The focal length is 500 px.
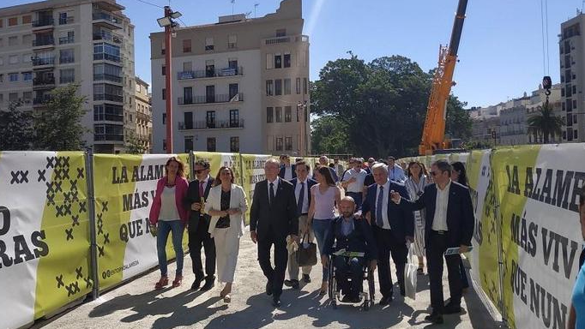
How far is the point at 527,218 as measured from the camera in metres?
4.20

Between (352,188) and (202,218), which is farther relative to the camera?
(352,188)

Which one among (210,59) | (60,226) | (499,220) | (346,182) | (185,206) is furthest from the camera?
(210,59)

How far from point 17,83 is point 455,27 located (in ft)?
207

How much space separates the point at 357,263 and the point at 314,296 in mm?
973

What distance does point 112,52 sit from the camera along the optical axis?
210ft

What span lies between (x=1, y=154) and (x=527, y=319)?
5.37 m

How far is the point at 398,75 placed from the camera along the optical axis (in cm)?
6704

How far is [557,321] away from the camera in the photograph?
349cm

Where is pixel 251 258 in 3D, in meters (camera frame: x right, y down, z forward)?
(-0.79, 1.81, 9.68)

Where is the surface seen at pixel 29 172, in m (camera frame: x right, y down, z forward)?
(-3.10, 0.10, 5.70)

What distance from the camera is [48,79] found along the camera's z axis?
64.3 m

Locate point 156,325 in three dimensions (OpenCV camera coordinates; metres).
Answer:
(-1.57, 1.85, 5.71)

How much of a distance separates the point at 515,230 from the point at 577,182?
1484 millimetres

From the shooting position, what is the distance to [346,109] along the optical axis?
64.2 metres

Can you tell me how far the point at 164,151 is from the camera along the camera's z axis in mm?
59924

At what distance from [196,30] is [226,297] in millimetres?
56692

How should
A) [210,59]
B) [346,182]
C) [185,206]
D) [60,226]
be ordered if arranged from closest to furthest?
[60,226] → [185,206] → [346,182] → [210,59]

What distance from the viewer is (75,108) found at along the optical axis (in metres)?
48.5

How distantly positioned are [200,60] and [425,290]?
55.5 m

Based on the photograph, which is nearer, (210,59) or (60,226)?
(60,226)

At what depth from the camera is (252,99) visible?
57111 mm
